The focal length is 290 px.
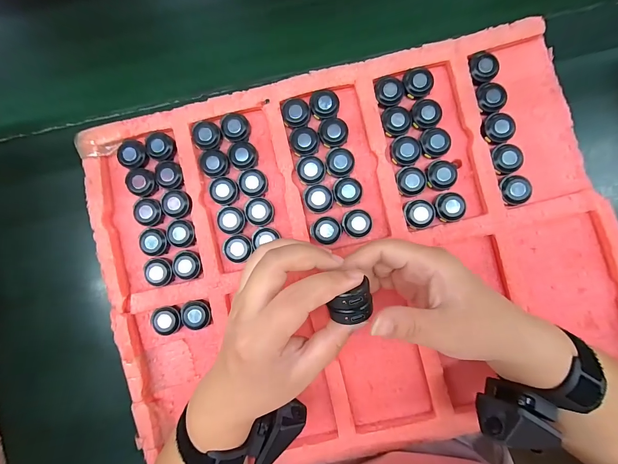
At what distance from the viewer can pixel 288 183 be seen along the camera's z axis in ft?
0.962

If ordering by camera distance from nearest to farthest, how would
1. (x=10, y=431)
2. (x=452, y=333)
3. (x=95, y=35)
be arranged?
(x=452, y=333) < (x=10, y=431) < (x=95, y=35)

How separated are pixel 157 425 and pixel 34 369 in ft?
0.664

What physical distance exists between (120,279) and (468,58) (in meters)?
0.422

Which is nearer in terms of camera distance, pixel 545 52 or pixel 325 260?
pixel 325 260

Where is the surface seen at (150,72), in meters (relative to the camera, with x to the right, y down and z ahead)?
(-0.270, -0.273, 0.490)

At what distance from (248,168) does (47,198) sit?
303 mm

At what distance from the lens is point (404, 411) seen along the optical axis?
292 mm

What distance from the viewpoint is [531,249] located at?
0.288 meters

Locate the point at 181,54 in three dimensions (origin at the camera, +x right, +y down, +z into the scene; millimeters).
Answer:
(-224, -312, 504)

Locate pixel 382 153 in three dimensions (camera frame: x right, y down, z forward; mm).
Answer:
(74, -79, 289)

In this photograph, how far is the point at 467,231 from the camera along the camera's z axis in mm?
284

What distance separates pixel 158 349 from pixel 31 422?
0.213m

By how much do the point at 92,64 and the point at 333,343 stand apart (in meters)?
0.546

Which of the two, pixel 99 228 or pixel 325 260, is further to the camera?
pixel 99 228

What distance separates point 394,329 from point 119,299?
276 mm

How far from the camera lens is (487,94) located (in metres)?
0.287

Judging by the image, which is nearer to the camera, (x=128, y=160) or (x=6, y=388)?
(x=128, y=160)

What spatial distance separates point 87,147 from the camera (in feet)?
0.986

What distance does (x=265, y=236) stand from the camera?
290mm

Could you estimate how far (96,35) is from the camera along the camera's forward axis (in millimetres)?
436

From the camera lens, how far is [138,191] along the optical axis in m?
0.299

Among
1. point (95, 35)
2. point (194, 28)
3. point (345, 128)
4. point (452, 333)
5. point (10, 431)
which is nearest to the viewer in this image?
point (452, 333)
